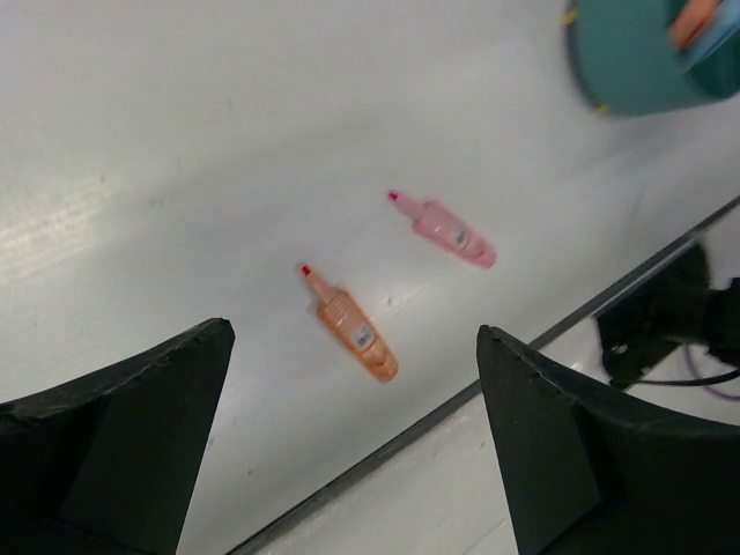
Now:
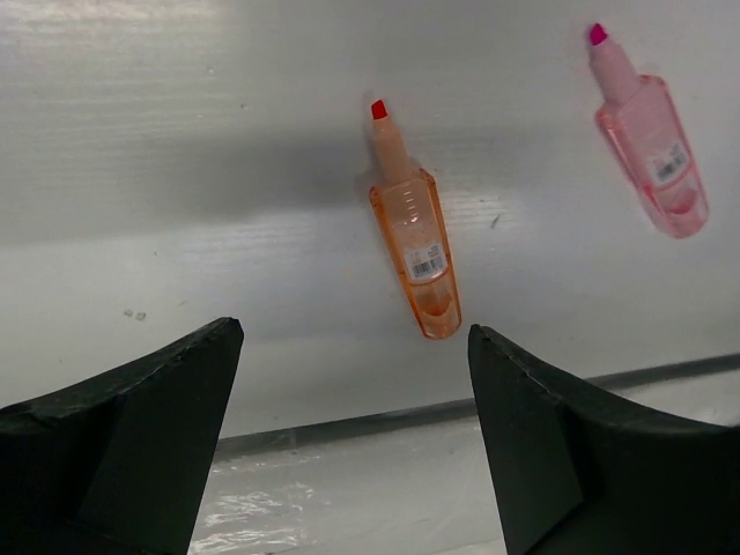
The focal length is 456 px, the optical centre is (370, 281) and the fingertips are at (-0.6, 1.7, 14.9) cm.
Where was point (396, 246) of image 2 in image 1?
[343, 335]
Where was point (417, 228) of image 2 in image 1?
[350, 320]
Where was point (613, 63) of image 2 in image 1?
[407, 204]
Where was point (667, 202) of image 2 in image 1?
[472, 252]
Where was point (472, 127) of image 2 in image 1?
[355, 259]
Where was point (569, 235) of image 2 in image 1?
[432, 290]
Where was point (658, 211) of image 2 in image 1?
[470, 259]
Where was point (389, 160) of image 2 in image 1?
[320, 292]
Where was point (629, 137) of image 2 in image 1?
[433, 231]
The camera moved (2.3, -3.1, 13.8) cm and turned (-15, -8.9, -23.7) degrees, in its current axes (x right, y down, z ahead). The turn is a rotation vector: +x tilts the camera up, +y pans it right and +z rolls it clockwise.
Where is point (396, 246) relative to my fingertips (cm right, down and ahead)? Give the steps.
Same point in image 1: (343, 335)
Lens distortion: small
Corrected for the turn = (343, 335) rotated by (15, 8.9, 23.7) degrees = (417, 217)
Shift in y = 217 - 246 = -29 px
Pixels from centre = 217 - 281 = -64 px
Depth = (focal length * move down - pixels from centre * move ahead) / shift = (456 * (-3.1) - (-64) * 13.8) / (-29) = (-1413.6 - (-883.2)) / (-29) = -530.4 / (-29) = 18.3 cm
Right of the camera = (x - centre x) * depth / focal length = (396 - 370) * 18.3 / 456 = 1.0 cm
Down from the camera = (y - centre y) * depth / focal length = (246 - 281) * 18.3 / 456 = -1.4 cm
From the fingertips = (right, down, depth) - fingertips = (1.0, -1.4, 18.3) - (-0.6, 1.7, 14.9) = (1.6, -3.1, 3.4) cm
If I closed now, would that point be between the fingertips? no
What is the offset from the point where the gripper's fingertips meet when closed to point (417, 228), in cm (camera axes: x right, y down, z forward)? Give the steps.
Same point in image 1: (350, 320)
Lens distortion: small, but the point shifts too little to triangulate reliably
Depth ≈ 18.7 cm
Right of the camera = (x - centre x) * depth / focal length = (417 - 370) * 18.7 / 456 = 1.9 cm
Down from the camera = (y - centre y) * depth / focal length = (228 - 281) * 18.7 / 456 = -2.2 cm
From the fingertips = (right, down, depth) - fingertips = (1.9, -2.2, 18.7) - (-0.6, 1.7, 14.9) = (2.5, -3.9, 3.8) cm
If I closed now, would that point be between the fingertips? no
